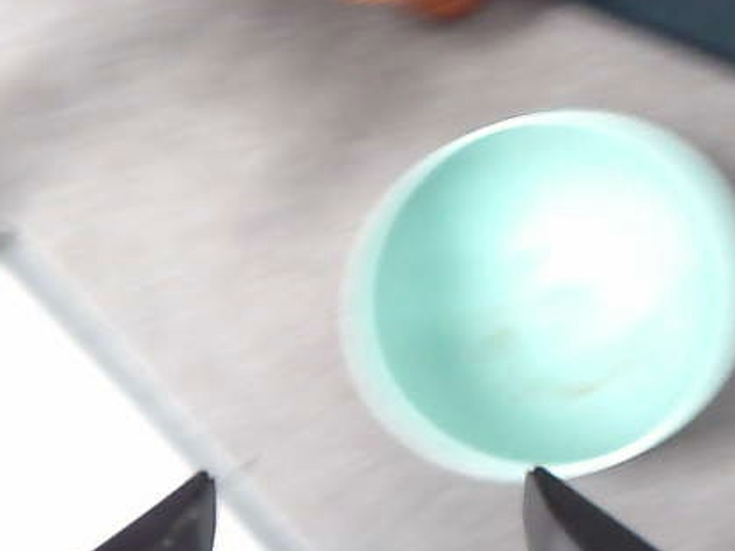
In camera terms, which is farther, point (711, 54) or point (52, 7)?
point (52, 7)

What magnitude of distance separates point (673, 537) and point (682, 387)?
5.1 cm

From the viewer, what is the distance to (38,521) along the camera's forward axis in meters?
0.366

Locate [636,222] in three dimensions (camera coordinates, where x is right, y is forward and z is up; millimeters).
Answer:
(96, 286, 19)

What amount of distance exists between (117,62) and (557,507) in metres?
0.419

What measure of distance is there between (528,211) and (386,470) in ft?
0.367

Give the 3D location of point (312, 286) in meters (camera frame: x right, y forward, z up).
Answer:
(-0.024, 0.349, -0.005)

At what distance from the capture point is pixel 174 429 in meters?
0.353

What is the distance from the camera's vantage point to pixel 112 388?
14.82 inches

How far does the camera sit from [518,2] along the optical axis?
0.355 meters

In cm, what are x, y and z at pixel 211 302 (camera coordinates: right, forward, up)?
(-7.2, 36.9, -1.2)

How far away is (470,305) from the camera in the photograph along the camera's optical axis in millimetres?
306

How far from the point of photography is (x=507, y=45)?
35.0 cm

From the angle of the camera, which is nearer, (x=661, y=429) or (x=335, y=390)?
(x=661, y=429)

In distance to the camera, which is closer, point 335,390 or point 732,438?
point 732,438

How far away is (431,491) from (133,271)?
0.192 metres

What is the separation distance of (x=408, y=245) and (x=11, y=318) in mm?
249

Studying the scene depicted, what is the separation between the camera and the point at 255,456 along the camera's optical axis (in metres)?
0.330

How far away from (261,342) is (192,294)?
1.92 inches

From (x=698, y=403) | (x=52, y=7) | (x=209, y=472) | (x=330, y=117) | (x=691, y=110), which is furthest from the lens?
(x=52, y=7)

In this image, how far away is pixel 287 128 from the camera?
387 mm

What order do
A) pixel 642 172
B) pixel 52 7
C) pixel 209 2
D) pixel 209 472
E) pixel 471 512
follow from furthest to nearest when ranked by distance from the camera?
pixel 52 7 → pixel 209 2 → pixel 209 472 → pixel 471 512 → pixel 642 172

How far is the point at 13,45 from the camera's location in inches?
19.99
